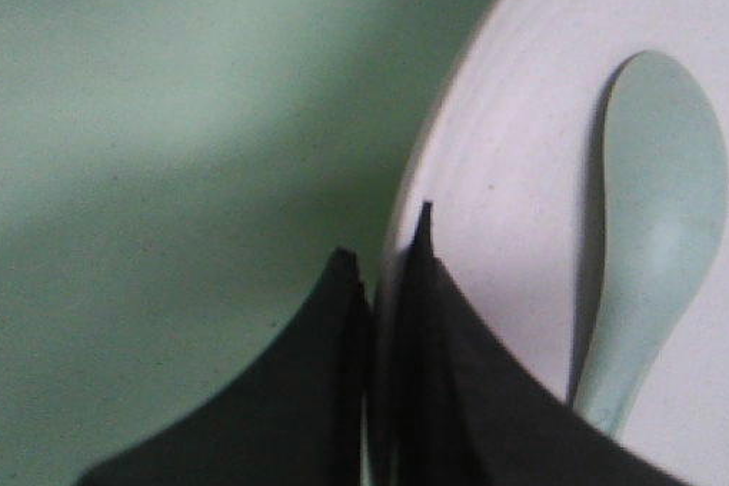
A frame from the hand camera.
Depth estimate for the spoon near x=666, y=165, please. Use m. about 0.176 m
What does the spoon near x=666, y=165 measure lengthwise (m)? about 0.083 m
